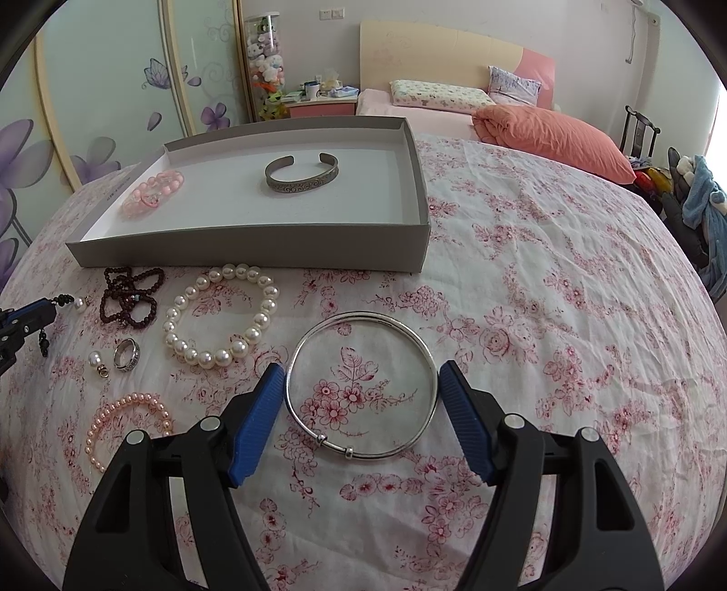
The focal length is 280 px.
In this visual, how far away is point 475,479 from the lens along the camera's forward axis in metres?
0.09

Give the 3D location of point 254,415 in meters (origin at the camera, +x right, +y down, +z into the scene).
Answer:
(-0.035, 0.038, 0.079)

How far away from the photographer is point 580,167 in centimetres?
77.0

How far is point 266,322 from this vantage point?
137mm

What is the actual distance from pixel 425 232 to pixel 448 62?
2093 mm

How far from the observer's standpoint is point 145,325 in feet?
0.45

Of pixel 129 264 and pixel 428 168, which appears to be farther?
pixel 428 168

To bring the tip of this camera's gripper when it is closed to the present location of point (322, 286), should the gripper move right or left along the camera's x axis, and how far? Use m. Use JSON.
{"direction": "left", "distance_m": 0.024}

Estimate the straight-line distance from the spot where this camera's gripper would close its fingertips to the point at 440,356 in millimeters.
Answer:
36

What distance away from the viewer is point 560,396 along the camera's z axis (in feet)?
0.36

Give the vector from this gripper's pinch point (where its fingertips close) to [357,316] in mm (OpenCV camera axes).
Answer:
(-4, -26, 13)

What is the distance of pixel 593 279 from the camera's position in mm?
159

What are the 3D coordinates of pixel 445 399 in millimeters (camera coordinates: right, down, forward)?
(34, 43, 107)

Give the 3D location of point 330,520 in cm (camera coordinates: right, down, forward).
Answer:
(-1.3, 8.8, 8.3)

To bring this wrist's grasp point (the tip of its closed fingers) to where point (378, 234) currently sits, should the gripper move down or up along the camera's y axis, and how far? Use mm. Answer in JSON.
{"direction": "up", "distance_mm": 66}

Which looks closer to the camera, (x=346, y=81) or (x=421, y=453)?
(x=421, y=453)

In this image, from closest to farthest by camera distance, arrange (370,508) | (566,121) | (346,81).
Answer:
(370,508) < (566,121) < (346,81)

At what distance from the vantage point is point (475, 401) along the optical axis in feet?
0.27

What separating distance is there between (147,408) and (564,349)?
0.23 metres

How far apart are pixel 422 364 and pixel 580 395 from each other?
92 mm

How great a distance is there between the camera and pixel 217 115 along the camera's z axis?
53.39 inches

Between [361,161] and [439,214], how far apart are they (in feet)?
0.34

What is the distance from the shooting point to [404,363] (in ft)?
0.42

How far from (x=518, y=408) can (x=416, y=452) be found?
0.05 meters

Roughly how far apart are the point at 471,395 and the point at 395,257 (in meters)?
0.09

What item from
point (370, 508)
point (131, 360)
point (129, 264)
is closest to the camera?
point (370, 508)

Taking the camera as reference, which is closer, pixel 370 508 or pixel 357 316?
pixel 370 508
